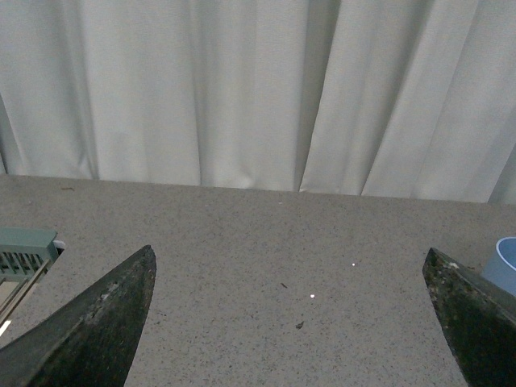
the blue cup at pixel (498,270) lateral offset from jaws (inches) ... right: 10.6
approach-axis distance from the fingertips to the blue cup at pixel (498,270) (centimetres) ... 19.8
